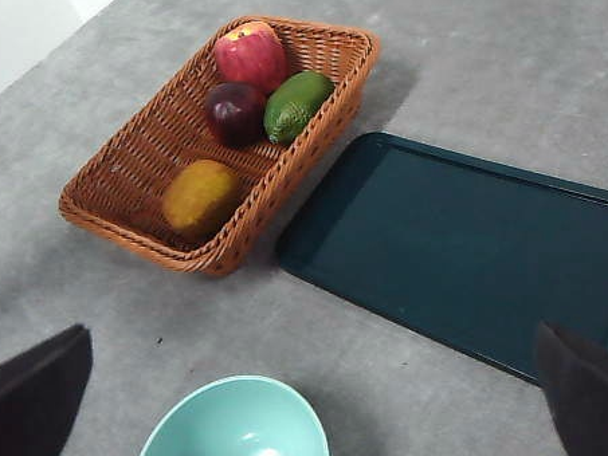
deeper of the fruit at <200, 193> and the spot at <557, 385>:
fruit at <200, 193>
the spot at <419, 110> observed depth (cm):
56.6
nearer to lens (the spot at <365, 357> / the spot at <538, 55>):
spot at <365, 357>
